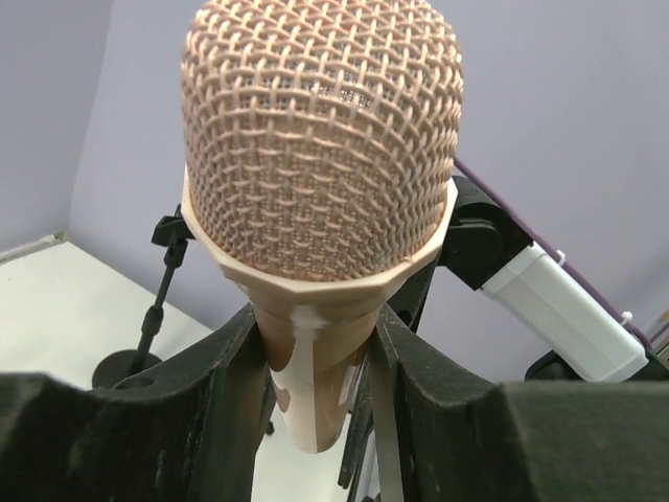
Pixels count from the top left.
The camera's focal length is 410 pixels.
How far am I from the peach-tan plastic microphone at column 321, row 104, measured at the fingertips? Around 3.9 in
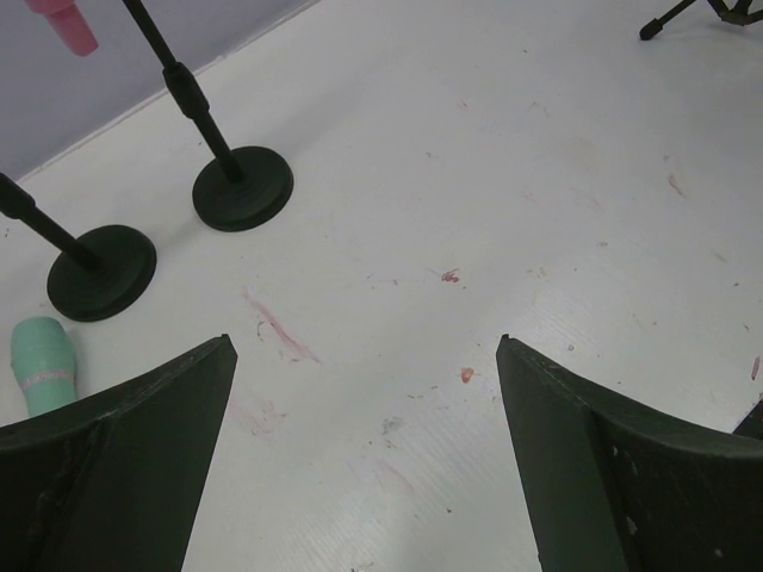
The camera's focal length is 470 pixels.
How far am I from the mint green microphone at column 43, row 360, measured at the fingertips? Around 14.9 in
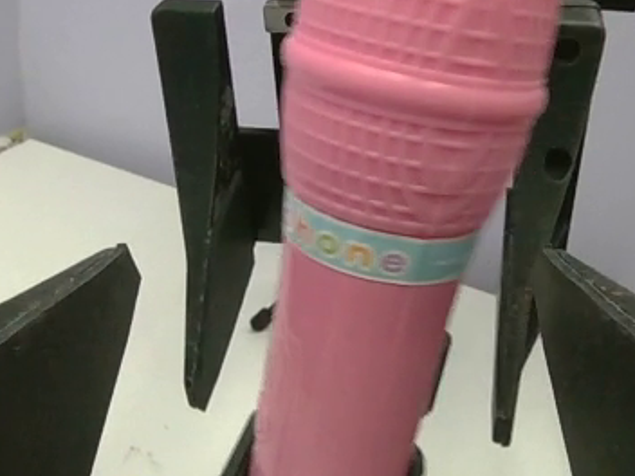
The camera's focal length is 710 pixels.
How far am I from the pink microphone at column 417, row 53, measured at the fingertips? Around 2.3 in
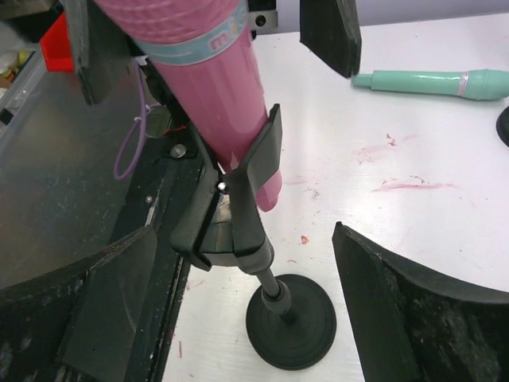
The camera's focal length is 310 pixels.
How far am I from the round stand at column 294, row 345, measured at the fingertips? Around 10.6 in
